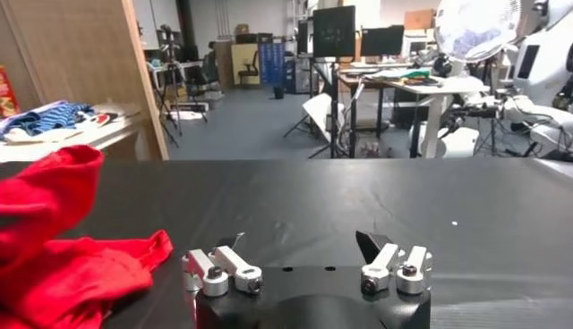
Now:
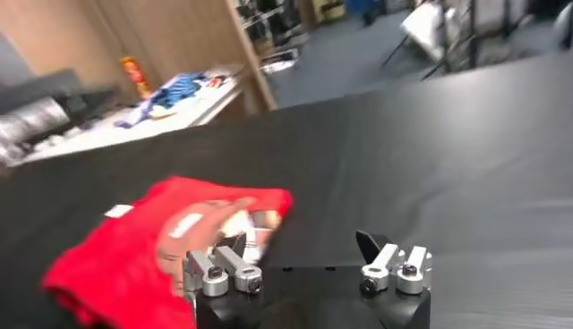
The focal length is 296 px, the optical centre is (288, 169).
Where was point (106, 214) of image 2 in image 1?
out of view
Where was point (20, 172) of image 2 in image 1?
out of view
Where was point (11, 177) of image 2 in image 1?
out of view
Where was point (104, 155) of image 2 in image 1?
out of view
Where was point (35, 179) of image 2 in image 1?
out of view
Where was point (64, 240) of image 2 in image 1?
out of view
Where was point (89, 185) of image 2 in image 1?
out of view
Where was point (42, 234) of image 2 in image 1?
out of view
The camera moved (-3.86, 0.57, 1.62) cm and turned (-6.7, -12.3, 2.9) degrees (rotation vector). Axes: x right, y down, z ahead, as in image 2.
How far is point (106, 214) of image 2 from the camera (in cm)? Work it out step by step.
In image 1: out of view, so can't triangulate
Depth ≈ 47.0 cm
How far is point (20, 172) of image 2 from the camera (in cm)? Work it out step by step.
In image 1: out of view, so can't triangulate
Depth ≈ 72.8 cm
